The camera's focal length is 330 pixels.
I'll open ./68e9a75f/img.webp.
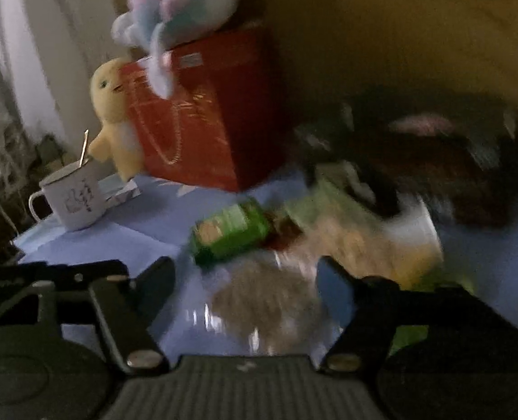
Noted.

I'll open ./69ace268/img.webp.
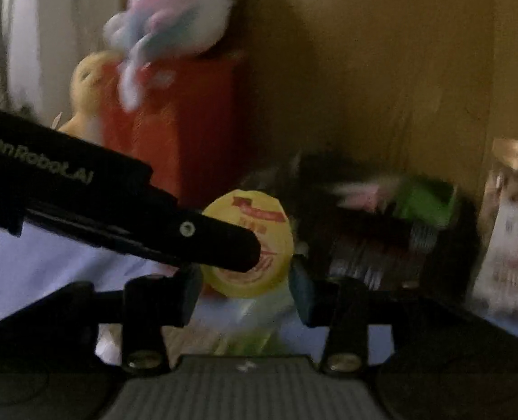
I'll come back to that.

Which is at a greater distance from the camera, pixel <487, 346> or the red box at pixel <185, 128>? the red box at pixel <185, 128>
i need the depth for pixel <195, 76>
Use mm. 372 millimetres
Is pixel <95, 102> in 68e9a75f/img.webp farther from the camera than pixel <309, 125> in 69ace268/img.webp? yes
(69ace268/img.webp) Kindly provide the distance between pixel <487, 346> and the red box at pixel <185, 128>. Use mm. 381 millimetres
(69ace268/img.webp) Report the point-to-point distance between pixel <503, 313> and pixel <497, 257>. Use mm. 53 millimetres
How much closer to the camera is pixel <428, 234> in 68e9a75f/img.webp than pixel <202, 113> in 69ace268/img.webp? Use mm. 206 millimetres
